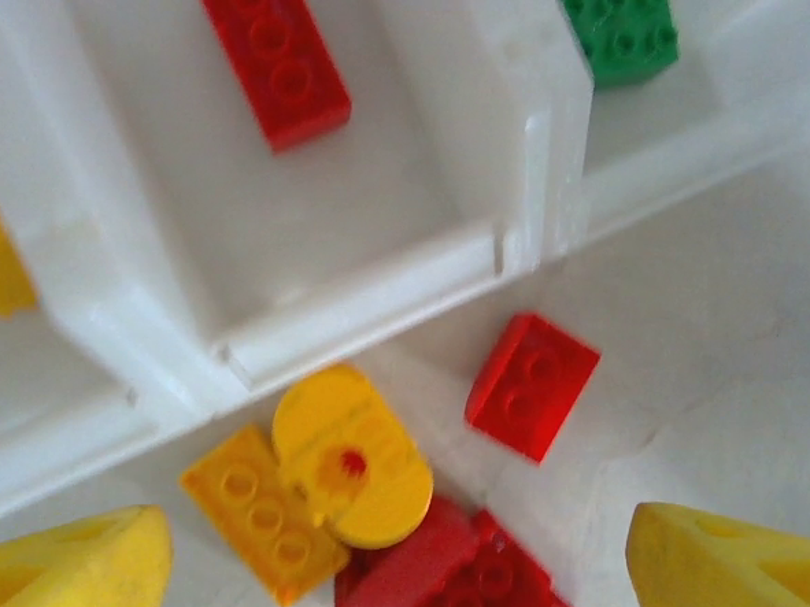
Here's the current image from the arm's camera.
Between the yellow brick at (235, 487) and the red studded plastic brick at (284, 67), the one closer to the gripper's fingertips is the yellow brick.
Best lateral move for the gripper to clear the yellow disc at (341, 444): right.
In this shot, the vertical image direction of the yellow disc with respect to the red studded plastic brick at (284, 67) is down.
